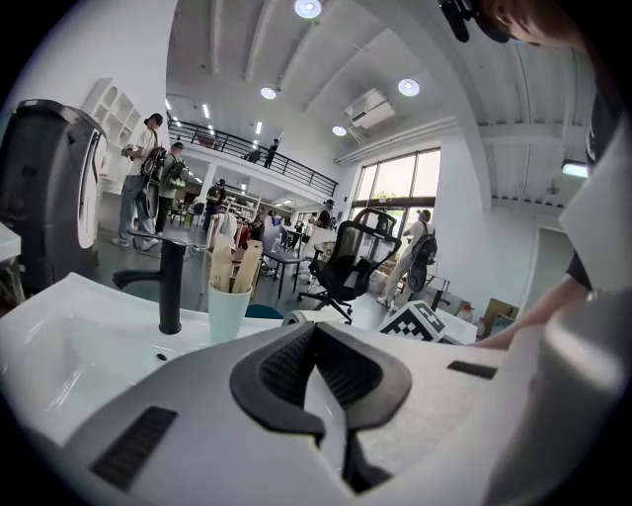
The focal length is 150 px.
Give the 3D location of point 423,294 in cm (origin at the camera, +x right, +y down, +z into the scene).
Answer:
(212.7, 86.0, 248.6)

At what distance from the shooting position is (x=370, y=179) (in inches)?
225.75

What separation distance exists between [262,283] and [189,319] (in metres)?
1.56

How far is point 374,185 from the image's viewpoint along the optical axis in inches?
215.23

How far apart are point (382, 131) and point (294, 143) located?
3.65 meters

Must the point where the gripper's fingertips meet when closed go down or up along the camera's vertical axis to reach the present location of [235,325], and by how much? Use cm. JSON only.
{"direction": "down", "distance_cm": 8.8}

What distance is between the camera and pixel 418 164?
12.855 feet

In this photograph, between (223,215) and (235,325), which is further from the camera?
(223,215)

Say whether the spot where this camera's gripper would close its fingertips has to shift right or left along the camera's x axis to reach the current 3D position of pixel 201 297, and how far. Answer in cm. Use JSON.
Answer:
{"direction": "left", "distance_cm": 98.2}

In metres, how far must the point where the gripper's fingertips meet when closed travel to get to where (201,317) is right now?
0.33

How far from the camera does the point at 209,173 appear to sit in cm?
416.1

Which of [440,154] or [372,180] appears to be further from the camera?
[372,180]

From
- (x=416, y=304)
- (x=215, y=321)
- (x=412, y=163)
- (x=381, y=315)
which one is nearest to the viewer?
(x=416, y=304)

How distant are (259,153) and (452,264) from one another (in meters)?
7.34

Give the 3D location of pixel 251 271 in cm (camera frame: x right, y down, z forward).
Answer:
(-11.8, 3.9, 26.3)

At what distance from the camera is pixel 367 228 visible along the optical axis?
3.157 ft

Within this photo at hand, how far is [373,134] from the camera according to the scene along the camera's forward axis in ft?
16.17

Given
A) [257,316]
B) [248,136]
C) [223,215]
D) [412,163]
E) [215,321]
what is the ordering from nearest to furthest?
[215,321], [257,316], [223,215], [412,163], [248,136]

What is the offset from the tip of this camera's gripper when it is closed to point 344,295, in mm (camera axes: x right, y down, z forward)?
(245, 343, 1134)

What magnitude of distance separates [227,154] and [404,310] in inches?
246.19

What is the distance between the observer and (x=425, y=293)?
8.077 ft

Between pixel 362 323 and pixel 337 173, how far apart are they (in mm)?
7129

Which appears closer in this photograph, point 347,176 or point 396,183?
point 396,183

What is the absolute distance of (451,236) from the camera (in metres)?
2.63

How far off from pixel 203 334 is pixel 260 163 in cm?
685.1

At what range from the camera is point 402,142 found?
4.11m

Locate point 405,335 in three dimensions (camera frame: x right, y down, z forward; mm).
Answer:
(120, 113, 163)
